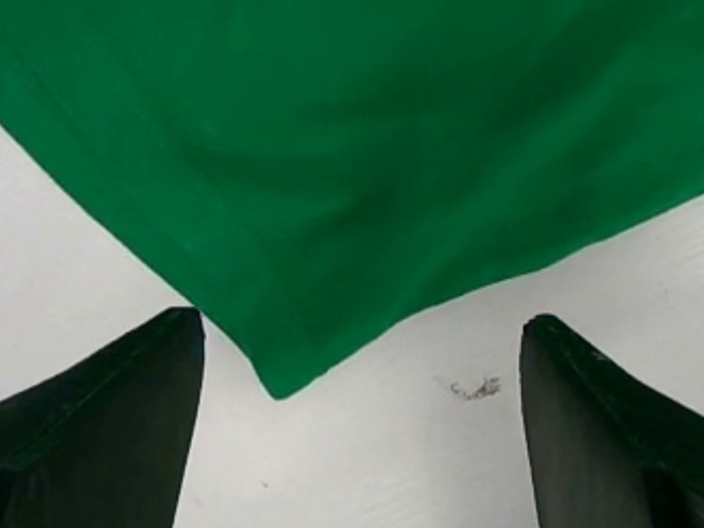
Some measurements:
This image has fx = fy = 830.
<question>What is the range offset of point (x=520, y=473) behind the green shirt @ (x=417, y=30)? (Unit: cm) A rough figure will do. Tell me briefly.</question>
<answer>That's about 8 cm.</answer>
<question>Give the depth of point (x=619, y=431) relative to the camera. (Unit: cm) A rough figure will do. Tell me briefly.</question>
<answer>Depth: 9 cm.</answer>
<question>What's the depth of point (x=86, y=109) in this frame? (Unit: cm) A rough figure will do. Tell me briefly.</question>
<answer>It's roughly 22 cm from the lens.</answer>
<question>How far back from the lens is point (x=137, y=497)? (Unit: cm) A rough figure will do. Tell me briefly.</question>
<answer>I'd estimate 12 cm.</answer>
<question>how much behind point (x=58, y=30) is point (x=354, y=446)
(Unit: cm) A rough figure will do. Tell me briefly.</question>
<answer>Just about 8 cm.</answer>
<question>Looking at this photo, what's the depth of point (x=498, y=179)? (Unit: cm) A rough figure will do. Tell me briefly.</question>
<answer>About 23 cm from the camera.</answer>
